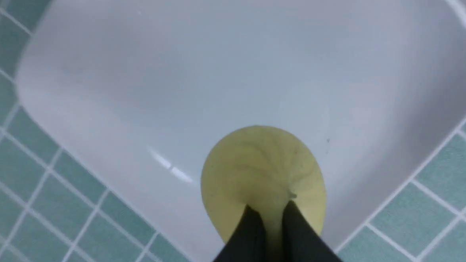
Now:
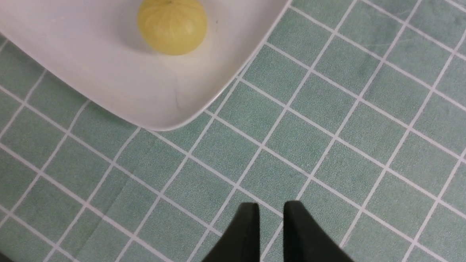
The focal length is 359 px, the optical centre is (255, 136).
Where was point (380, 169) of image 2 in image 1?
out of view
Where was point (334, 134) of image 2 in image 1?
out of view
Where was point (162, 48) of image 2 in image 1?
hidden
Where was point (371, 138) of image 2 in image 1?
out of view
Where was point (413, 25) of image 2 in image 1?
out of view
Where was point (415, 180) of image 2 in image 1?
out of view
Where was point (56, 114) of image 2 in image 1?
[134, 222]
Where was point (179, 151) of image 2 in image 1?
out of view
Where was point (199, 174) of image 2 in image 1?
out of view
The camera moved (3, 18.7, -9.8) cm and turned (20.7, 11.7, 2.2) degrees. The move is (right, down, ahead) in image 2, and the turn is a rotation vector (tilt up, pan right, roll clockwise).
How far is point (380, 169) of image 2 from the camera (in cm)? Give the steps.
Same point in image 1: out of view, so can't triangulate
Estimated depth ≈ 30.7 cm
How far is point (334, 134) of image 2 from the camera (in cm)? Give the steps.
Same point in image 1: out of view, so can't triangulate
Estimated depth ≈ 31.2 cm
